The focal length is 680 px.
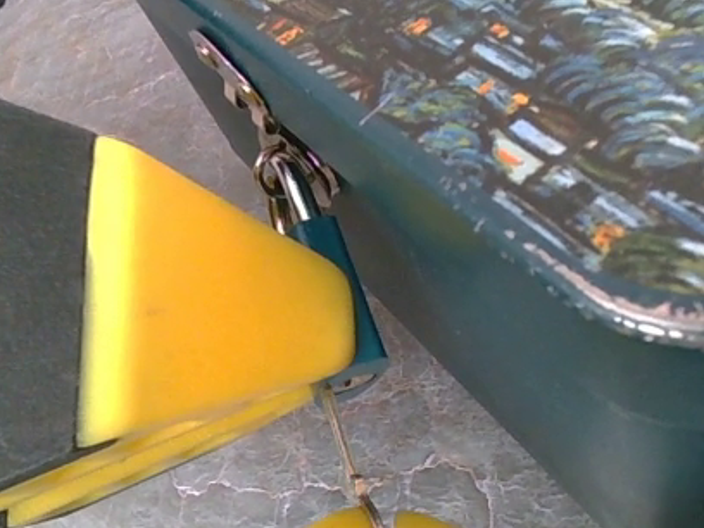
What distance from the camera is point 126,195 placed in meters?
0.078

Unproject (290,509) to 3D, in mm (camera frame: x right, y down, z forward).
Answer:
(-16, 66, 180)

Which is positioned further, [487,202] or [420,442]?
[420,442]

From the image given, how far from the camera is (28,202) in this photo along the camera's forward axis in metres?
0.077

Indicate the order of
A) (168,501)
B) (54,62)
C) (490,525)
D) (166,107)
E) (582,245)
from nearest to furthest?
(582,245), (490,525), (168,501), (166,107), (54,62)

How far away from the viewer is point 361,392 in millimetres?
184

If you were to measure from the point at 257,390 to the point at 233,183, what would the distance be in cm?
17.7

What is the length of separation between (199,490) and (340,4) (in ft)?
0.511

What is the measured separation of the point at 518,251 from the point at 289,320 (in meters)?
0.038

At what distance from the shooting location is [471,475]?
0.515 feet

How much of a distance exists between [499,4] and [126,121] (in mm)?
265

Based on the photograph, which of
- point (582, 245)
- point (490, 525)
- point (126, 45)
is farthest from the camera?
point (126, 45)

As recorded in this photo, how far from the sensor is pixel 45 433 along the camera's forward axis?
0.071 metres

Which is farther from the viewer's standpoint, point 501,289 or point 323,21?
point 323,21

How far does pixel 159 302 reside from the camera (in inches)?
3.02

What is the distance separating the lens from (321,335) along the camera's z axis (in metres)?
0.091

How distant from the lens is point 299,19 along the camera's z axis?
9.3 centimetres

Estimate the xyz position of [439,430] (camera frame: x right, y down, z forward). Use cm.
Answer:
(2.2, 4.2, 16.6)

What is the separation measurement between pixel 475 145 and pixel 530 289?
0.016 metres

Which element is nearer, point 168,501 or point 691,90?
point 691,90

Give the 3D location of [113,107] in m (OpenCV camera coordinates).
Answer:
(-0.111, -0.073, 0.324)

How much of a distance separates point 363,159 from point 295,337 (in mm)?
25

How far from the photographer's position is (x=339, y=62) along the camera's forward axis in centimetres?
8.4
